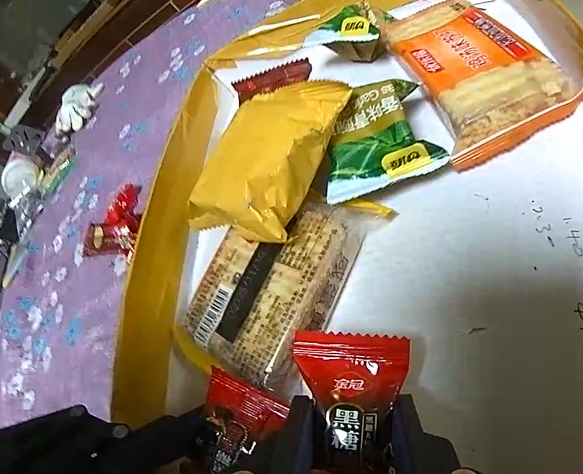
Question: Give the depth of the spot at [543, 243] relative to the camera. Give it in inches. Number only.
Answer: 4.5

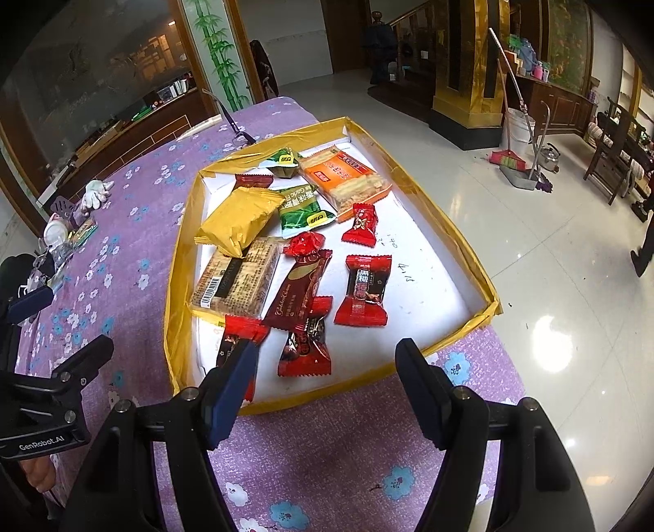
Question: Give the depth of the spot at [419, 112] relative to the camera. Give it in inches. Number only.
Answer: 77.0

